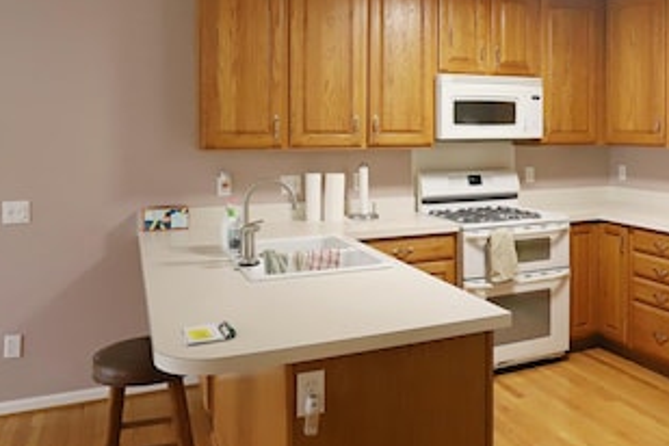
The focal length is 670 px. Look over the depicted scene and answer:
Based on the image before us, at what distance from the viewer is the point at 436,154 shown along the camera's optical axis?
4263 mm

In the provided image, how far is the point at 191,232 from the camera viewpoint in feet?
12.1

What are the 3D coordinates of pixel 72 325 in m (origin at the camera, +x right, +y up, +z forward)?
(-1.30, -0.50, 3.86)

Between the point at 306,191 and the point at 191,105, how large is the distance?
30.8 inches

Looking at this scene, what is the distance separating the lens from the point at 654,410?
3297mm

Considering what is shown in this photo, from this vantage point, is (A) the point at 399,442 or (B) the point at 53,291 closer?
(A) the point at 399,442

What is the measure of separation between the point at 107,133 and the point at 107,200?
13.8 inches

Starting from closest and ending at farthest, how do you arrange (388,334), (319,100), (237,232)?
(388,334) < (237,232) < (319,100)

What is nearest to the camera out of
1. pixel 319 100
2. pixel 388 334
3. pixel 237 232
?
pixel 388 334

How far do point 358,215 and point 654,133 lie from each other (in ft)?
6.23

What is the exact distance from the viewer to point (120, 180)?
382cm

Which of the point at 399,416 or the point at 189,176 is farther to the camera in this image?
the point at 189,176

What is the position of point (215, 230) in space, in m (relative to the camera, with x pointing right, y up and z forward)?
(-0.60, -0.02, 3.79)

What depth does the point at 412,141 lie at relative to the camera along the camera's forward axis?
3899 mm

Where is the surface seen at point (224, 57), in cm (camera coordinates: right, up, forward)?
(-54, 85, 351)

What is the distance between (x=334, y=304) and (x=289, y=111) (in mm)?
1837

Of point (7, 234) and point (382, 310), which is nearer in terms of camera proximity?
point (382, 310)

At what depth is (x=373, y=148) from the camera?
4.03 meters

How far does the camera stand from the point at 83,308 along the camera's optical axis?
386 centimetres

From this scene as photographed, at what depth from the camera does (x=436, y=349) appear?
183 cm

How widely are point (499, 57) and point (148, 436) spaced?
2.77 m

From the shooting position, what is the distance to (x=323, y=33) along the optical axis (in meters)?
3.64

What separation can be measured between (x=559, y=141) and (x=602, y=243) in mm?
725
